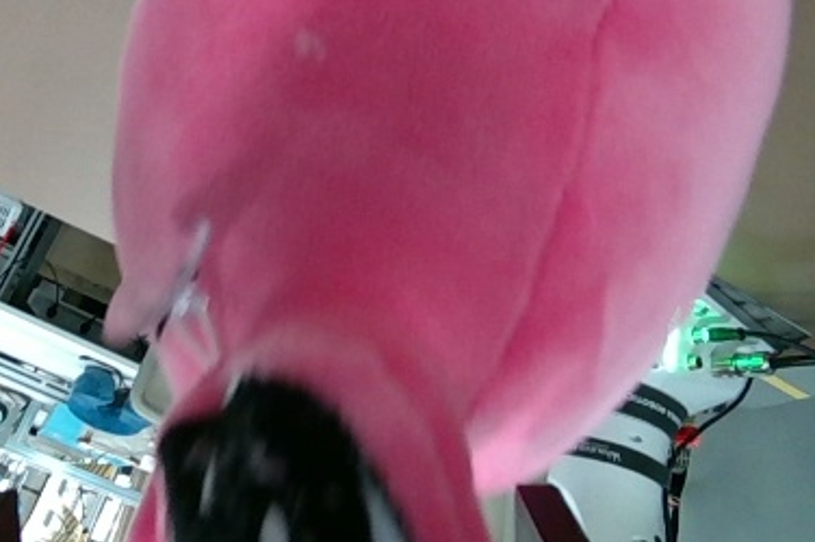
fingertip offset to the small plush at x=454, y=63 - Right: 3.9 cm / up: 8.6 cm / forward: 3.0 cm
